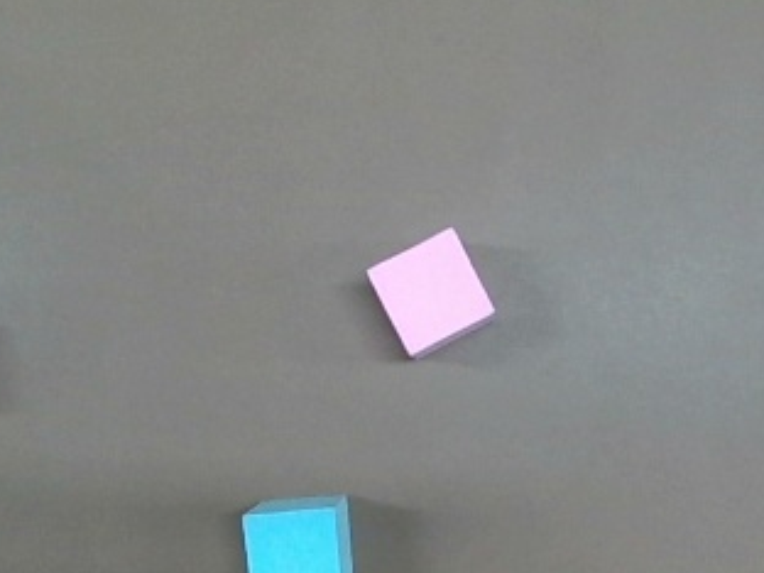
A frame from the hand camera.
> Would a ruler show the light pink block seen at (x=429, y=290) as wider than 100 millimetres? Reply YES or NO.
NO.
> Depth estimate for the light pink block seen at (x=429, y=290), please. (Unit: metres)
0.591
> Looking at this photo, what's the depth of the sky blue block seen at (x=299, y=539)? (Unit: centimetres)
58.7
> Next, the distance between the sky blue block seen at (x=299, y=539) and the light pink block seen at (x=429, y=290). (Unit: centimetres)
17.4
